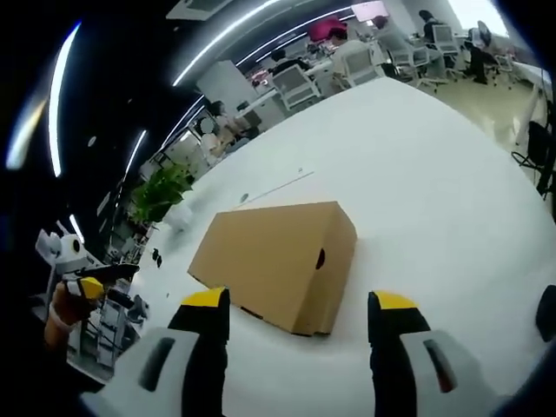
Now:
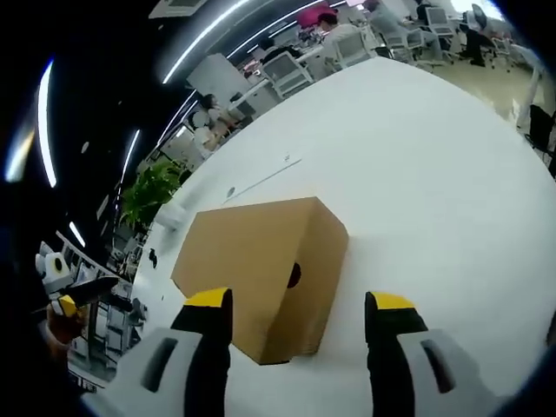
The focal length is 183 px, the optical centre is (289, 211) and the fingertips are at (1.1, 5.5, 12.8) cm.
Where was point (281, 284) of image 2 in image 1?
[306, 270]
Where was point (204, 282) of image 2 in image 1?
[223, 276]
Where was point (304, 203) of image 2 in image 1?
[325, 207]
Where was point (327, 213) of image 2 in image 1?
[344, 215]
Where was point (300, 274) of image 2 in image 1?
[323, 261]
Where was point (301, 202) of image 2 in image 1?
[323, 206]
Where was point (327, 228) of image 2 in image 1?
[343, 228]
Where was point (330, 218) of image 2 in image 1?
[345, 220]
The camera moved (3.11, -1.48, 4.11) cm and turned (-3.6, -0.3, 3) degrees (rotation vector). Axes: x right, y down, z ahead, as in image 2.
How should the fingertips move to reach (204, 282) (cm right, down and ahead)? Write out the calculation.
Same point in image 1: (223, 276)
Lens distortion: too large to triangulate
Depth ~ 20.6 cm
Right of the camera ~ -11.0 cm
Down from the camera ~ 9.2 cm
From the fingertips = (right, down, depth) - fingertips = (-11.0, 9.2, 20.6) - (1.1, 5.5, 12.8) = (-12.1, 3.7, 7.8) cm
If I closed now, would that point be between the fingertips? no
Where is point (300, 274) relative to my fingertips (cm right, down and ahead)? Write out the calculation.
Same point in image 1: (323, 261)
Lens distortion: small
Corrected for the turn = (323, 261) rotated by (3.6, 0.3, -3) degrees = (326, 247)
Disparity in y = 247 - 274 = -27 px
Pixels from centre = 247 - 211 = 36 px
Depth = (focal length * move down - pixels from centre * move ahead) / disparity = (183 * (-1.48) - 36 * 4.11) / (-27) = (-270.84 - 147.96) / (-27) = -418.8 / (-27) = 15.5 cm
Right of the camera ~ 1.0 cm
Down from the camera ~ 5.6 cm
From the fingertips = (right, down, depth) - fingertips = (1.0, 5.6, 15.5) - (1.1, 5.5, 12.8) = (-0.1, 0.1, 2.7) cm
If I closed now, would that point be between the fingertips? no
